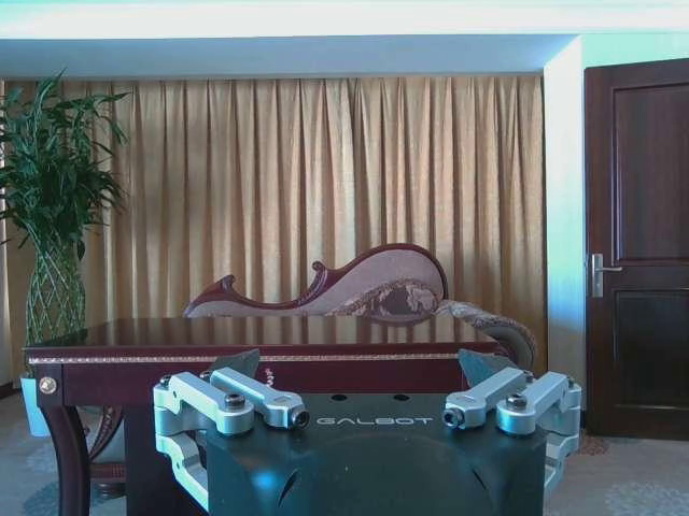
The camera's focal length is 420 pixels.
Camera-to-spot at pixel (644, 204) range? The camera is 222 centimetres from the spot at pixel (644, 204).
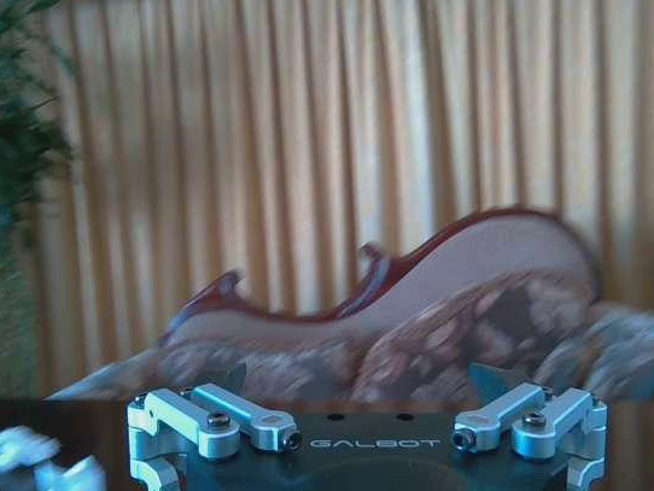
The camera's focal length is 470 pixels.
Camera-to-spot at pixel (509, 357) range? The camera is 140 centimetres from the spot at pixel (509, 357).
